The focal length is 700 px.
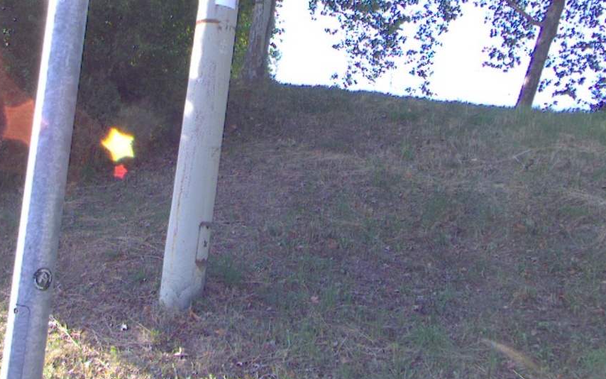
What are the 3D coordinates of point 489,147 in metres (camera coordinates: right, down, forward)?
(2.63, -0.56, 10.40)

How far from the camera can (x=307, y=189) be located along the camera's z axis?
875 cm

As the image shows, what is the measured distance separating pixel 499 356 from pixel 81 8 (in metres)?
3.67

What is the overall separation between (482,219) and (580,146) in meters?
3.38

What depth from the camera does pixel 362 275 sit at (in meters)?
6.44

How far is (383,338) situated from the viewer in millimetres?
5266

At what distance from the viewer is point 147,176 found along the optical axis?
9.49m

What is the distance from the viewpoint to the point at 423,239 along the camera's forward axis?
737 centimetres

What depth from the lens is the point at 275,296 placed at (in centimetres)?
585

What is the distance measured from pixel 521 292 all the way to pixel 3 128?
250 inches

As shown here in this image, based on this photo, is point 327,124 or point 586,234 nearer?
point 586,234

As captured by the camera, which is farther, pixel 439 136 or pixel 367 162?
pixel 439 136

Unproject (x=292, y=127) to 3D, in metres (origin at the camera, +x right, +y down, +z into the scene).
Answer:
(-0.20, -0.99, 11.73)

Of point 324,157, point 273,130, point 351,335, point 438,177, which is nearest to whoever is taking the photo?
point 351,335

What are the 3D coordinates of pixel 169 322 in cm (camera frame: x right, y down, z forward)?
(-105, 100, 536)

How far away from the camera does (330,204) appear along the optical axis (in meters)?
8.29

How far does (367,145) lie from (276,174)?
1.98 meters

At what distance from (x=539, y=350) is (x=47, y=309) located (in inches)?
151

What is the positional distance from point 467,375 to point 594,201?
4287mm

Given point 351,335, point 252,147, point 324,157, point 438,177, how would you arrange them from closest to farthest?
point 351,335 → point 438,177 → point 324,157 → point 252,147

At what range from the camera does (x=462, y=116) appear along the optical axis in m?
11.7

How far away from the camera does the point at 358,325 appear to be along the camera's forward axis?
5471 mm

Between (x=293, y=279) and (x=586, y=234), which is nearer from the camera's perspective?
(x=293, y=279)
